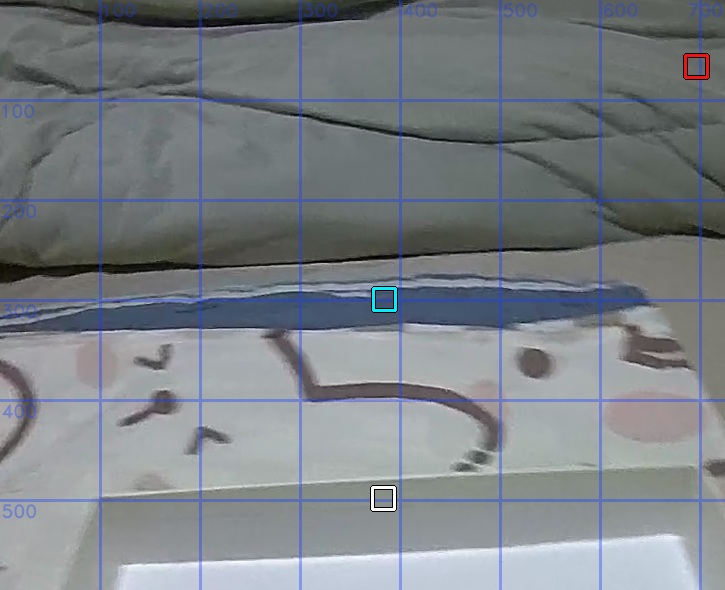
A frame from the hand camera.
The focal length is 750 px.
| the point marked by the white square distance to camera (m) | 0.36 |
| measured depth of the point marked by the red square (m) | 0.72 |
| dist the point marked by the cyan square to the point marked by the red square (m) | 0.44 |
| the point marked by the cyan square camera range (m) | 0.58 |
